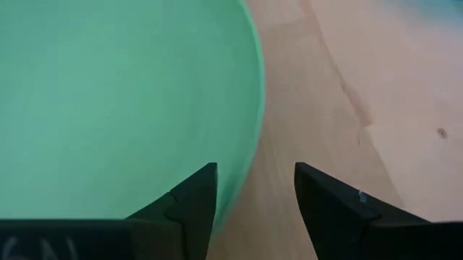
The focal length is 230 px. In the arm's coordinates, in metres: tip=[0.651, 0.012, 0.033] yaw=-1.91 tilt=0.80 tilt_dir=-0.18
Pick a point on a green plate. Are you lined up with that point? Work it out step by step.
Green plate: pixel (132, 74)
Spot straight below the gripper: (258, 182)
Offset right in the image ≈ -0.087 m
Offset up in the image ≈ 0.079 m
Image right, in the arm's axes = (cos(yaw), sin(yaw)) = (cos(-1.91), sin(-1.91)) = (-0.333, -0.943)
Image up, in the arm's axes = (-sin(yaw), cos(yaw)) = (0.943, -0.333)
Move = offset right × image right + offset up × image up = -0.087 × (-0.333, -0.943) + 0.079 × (0.943, -0.333) = (0.103, 0.056) m
New position = tip + move = (0.651, 0.012) + (0.103, 0.056) = (0.754, 0.068) m
Length of the move = √(0.103² + 0.056²) = 0.117 m
Lined up (within 0.02 m)? 0.117 ≥ 0.02, so no
